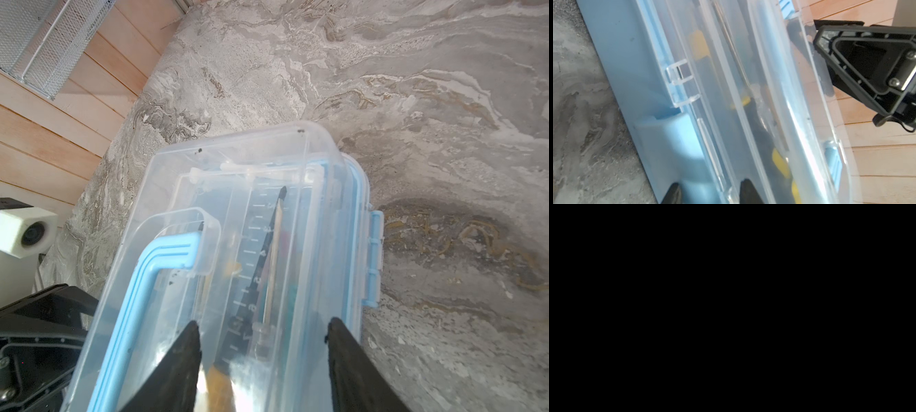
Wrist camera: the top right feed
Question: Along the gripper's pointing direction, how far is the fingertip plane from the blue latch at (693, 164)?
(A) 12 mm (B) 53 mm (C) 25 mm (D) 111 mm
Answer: A

